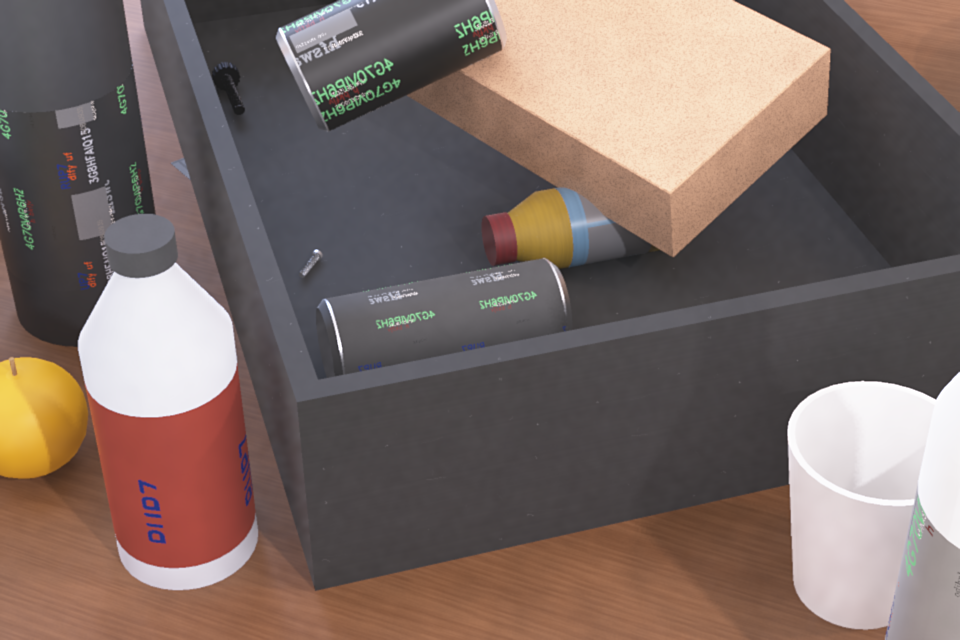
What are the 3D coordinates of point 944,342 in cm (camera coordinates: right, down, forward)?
(23.1, 1.1, 83.2)

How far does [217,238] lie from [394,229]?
0.121m

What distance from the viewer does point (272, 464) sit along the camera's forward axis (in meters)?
0.877

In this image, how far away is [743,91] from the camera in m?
0.953

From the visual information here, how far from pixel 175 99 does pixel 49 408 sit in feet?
1.029

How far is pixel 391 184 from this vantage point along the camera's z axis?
1.081 metres

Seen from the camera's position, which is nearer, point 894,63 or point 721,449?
point 721,449

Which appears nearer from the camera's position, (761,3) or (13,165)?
(13,165)

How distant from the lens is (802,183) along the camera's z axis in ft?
3.539

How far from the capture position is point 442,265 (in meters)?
1.010

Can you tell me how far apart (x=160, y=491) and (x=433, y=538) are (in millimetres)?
134

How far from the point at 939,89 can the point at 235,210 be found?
0.565 metres

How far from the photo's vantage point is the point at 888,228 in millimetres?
1000

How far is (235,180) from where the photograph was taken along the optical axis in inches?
34.35

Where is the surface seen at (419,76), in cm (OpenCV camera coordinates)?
(-3.5, -14.0, 96.4)

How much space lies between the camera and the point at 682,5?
1.005 meters
